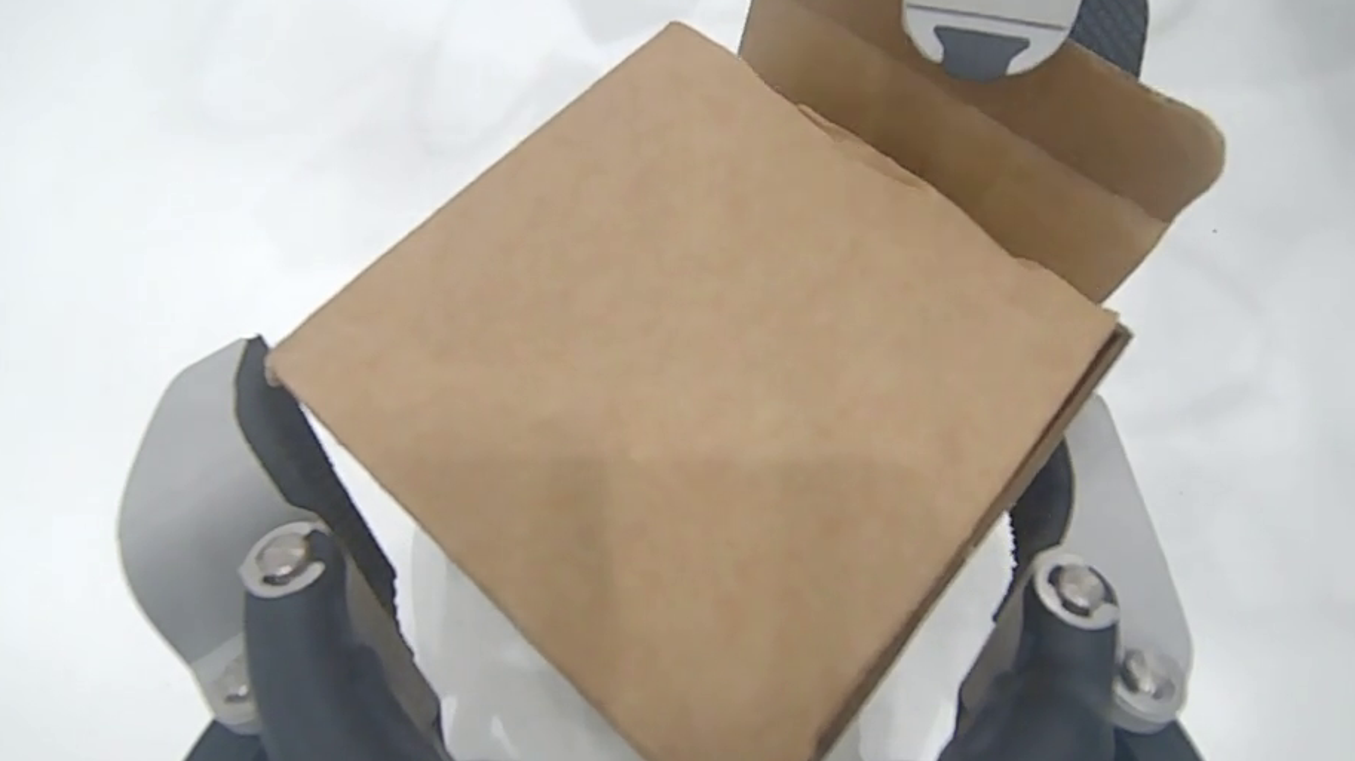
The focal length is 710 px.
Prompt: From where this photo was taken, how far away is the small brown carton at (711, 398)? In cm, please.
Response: Depth: 8.8 cm.

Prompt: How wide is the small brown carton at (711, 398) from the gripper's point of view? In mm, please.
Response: Around 99 mm, I'd say.

